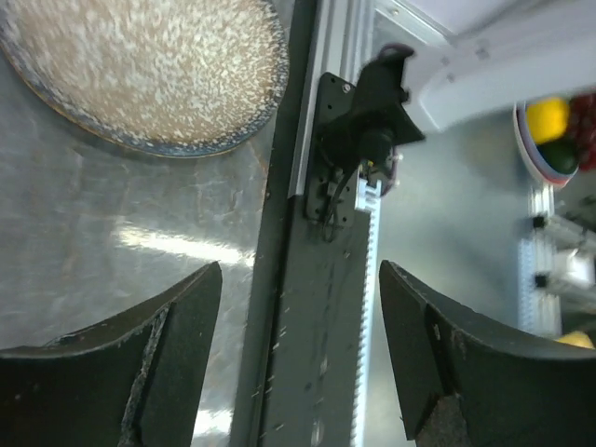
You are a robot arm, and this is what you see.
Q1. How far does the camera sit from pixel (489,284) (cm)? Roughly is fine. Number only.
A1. 59

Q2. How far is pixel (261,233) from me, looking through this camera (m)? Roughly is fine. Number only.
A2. 0.40

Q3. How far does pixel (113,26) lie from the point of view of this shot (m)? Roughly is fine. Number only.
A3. 0.35

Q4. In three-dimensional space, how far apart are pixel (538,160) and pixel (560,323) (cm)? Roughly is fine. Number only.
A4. 32

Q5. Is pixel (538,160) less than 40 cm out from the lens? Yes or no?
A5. No.

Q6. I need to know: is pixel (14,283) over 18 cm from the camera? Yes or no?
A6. Yes.

